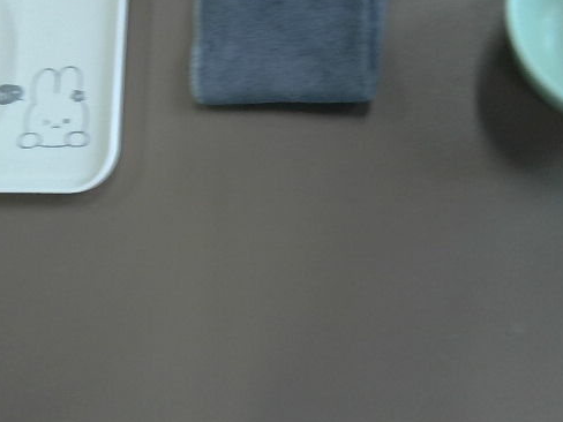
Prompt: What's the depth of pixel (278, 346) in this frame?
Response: 33.4 centimetres.

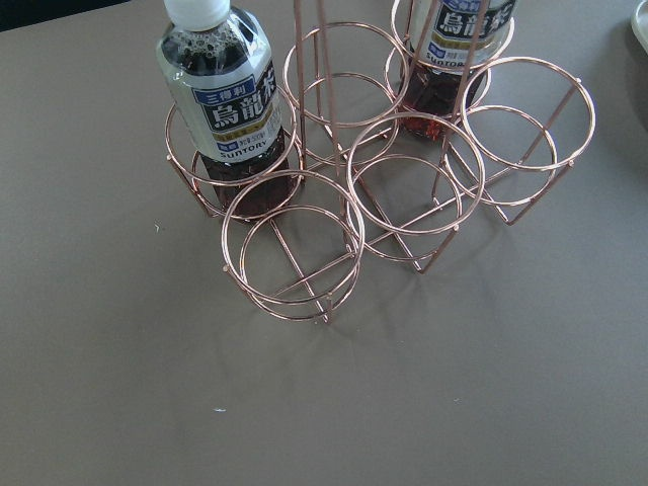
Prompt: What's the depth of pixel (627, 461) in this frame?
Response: 34.5 centimetres.

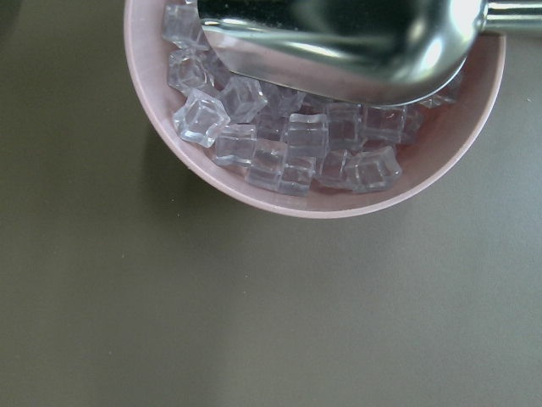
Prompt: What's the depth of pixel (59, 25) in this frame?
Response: 29.4 centimetres.

